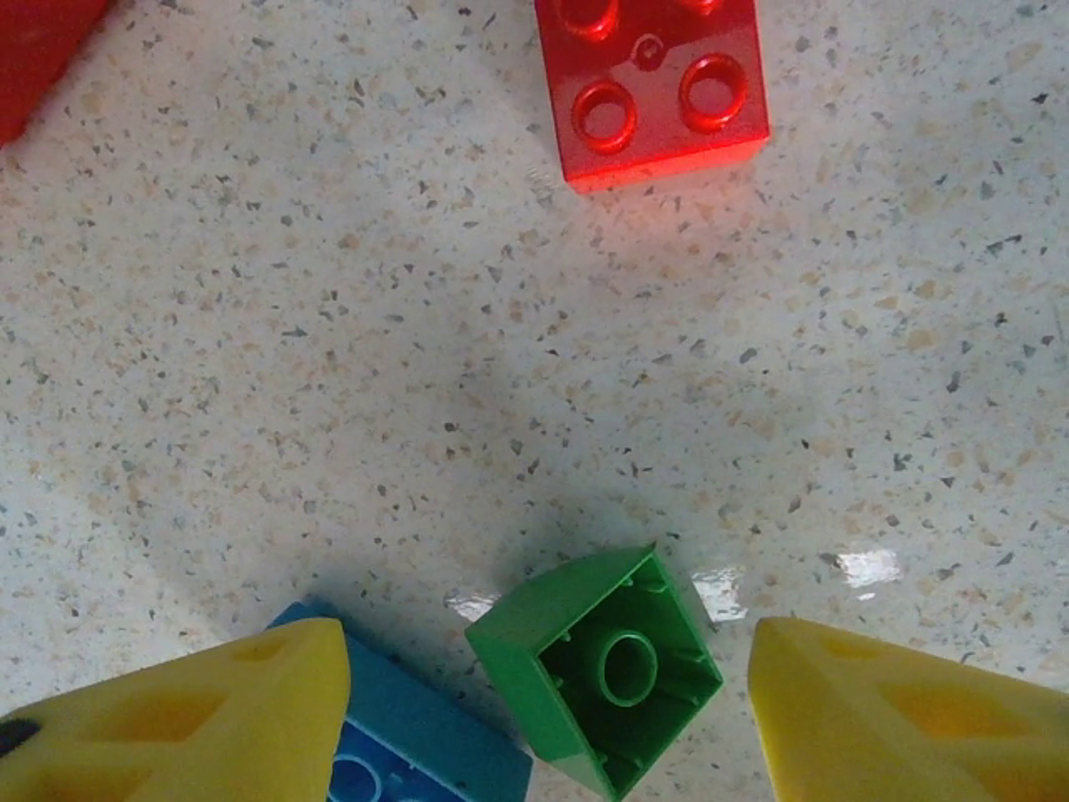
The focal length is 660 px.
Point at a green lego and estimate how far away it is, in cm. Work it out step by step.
Location: (592, 650)
Opposite edges: (548, 573), (656, 760)
Size in pixels = √((656 − 548)² + (760 − 573)²) = 216 px
Physical size ≈ 3.9 cm
Distance from the camera = focal length × physical size ÷ size in pixels = 660 × 3.9 ÷ 216 = 11.9 cm
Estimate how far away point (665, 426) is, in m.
0.128
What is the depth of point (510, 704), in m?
0.128
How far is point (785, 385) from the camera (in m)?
0.122
